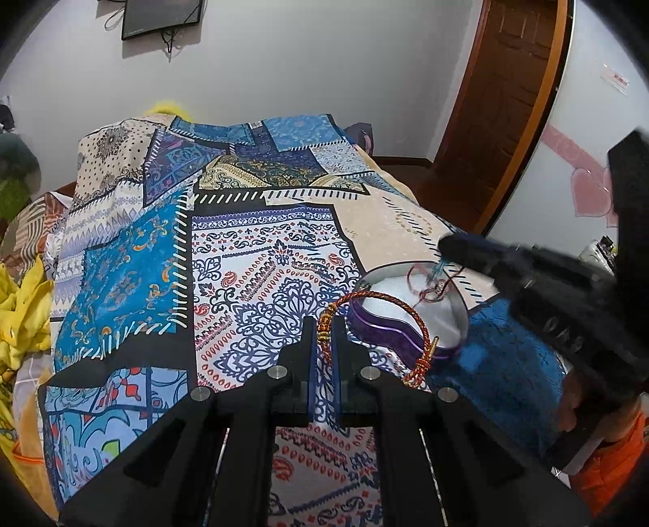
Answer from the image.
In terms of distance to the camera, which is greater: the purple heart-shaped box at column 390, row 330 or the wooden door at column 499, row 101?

wooden door

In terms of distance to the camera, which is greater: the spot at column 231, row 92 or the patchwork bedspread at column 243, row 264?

spot at column 231, row 92

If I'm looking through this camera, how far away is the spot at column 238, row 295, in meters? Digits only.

0.204

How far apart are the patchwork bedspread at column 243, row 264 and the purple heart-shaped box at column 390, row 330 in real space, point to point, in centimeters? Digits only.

14.3

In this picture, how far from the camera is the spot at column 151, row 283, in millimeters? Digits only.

186

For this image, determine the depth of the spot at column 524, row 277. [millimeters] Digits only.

84

